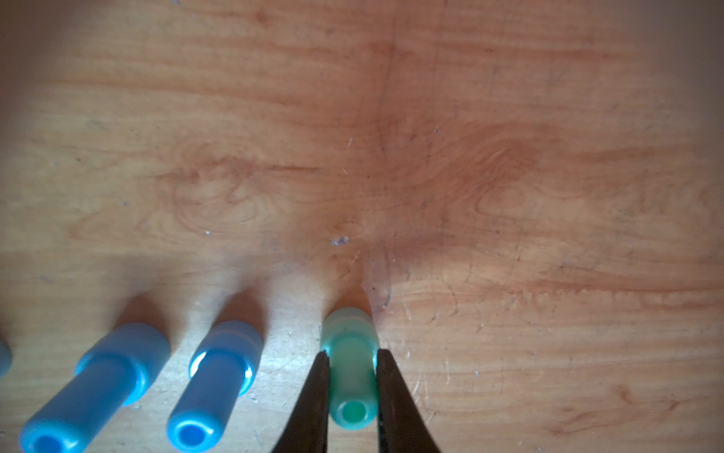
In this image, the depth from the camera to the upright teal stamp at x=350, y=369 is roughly 8.5 centimetres.
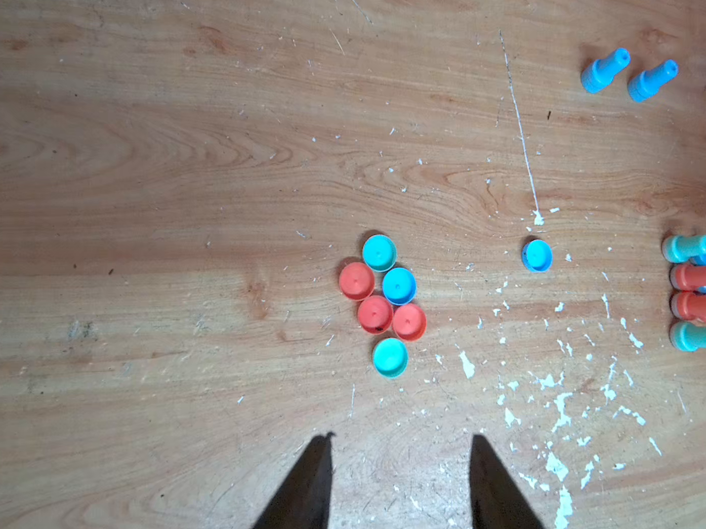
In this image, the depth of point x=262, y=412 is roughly 23.8 centimetres.
